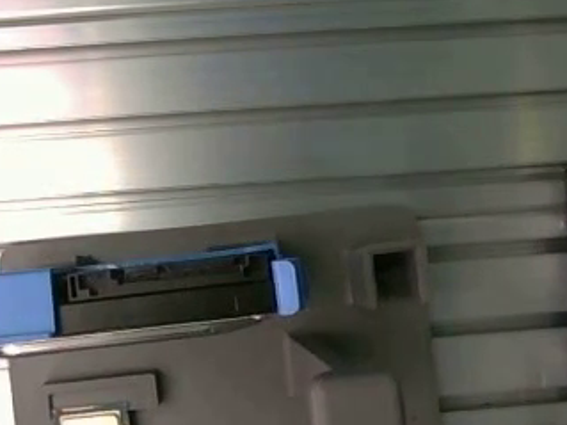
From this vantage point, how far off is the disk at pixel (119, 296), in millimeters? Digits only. 210
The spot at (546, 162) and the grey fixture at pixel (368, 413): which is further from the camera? spot at (546, 162)
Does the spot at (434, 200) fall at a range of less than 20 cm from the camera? No
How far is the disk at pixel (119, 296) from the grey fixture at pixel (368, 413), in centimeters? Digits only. 8.7
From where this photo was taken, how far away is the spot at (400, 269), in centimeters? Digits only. 35.6
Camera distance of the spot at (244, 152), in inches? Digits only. 14.6
